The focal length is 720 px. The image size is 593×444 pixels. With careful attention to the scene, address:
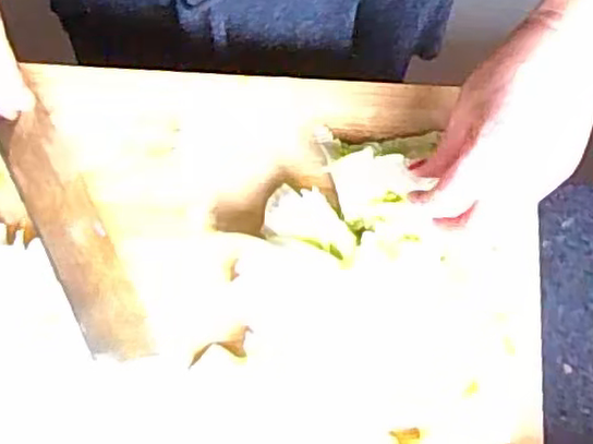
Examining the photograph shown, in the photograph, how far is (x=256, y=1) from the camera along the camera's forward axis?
1.631 ft

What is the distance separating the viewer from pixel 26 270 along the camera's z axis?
1.464ft

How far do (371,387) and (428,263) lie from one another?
86 millimetres

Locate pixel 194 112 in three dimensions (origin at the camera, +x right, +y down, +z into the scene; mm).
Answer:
(-72, -76, 497)

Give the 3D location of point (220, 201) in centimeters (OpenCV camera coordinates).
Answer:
(-5.0, -1.4, 47.1)

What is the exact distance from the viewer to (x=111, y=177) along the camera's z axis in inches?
18.62

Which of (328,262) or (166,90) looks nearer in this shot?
(328,262)

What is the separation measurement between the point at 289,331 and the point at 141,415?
104 millimetres

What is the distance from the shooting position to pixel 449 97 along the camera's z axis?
1.604 feet

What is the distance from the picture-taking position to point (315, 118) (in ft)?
1.584

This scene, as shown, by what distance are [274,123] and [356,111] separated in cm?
5.6

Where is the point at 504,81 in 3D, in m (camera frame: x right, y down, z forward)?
(0.108, -0.074, 0.383)

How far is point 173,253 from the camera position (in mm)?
459

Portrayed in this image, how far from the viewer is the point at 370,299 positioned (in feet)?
1.511

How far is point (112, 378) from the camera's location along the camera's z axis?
444 mm

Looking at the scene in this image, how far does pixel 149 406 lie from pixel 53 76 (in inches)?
8.94

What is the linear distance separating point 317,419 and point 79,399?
14.8 centimetres

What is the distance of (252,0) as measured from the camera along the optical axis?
19.52 inches

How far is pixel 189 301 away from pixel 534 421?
0.227m
